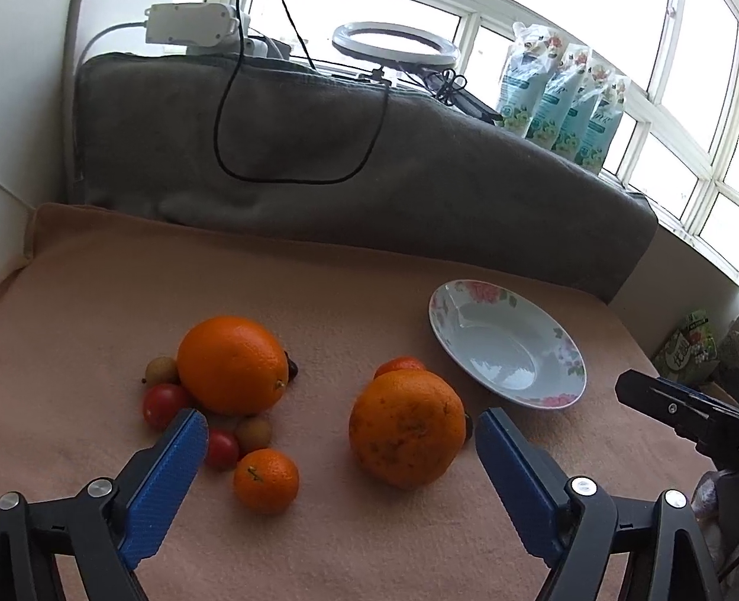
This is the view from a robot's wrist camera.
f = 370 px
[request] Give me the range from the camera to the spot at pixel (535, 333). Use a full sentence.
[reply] Looking through the camera, the spot at pixel (535, 333) is about 0.385 m away.
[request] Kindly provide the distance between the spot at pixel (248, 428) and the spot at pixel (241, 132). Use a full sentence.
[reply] In the real scene, the spot at pixel (248, 428) and the spot at pixel (241, 132) are separated by 0.272 m, point to point.
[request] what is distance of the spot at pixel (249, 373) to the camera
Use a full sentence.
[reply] Along the camera's viewing axis, the spot at pixel (249, 373) is 0.203 m out.
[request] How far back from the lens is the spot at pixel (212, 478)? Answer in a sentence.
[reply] The camera's distance to the spot at pixel (212, 478) comes out to 0.183 m.
